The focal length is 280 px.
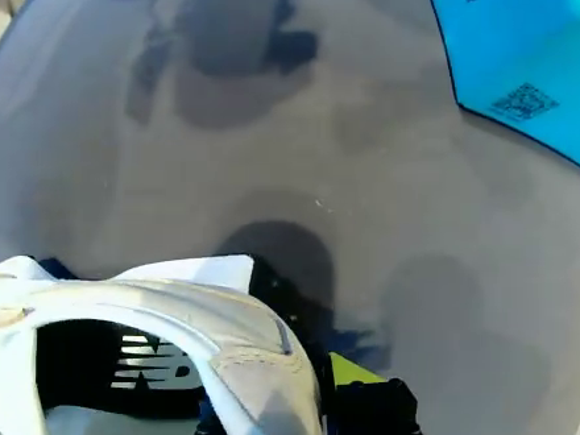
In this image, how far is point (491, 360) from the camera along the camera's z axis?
15.0 cm

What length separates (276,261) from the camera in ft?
0.501

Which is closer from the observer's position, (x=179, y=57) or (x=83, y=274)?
(x=83, y=274)

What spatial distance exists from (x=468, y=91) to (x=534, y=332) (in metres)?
0.209

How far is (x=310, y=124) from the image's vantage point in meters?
0.163

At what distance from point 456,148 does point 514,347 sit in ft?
0.551

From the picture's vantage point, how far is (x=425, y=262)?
0.156 metres

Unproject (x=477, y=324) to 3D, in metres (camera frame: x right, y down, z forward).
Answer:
(0.133, 0.073, 0.153)

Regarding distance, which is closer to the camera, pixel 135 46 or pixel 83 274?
pixel 83 274

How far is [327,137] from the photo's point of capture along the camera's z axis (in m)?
0.163

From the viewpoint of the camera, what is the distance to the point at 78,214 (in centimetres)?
15.0

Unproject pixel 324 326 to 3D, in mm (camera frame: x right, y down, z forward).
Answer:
(20, 62, 149)

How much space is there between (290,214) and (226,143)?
0.191ft

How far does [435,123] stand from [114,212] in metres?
0.222

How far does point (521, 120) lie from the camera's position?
0.155 metres

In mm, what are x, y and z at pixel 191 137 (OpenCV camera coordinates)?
(-60, -50, 159)

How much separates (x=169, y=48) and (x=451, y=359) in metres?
0.305

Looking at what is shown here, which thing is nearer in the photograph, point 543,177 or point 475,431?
point 475,431

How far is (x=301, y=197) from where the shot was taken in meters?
0.158

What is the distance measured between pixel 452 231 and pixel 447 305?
0.049m

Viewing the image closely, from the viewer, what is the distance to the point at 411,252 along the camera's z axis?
0.157 metres
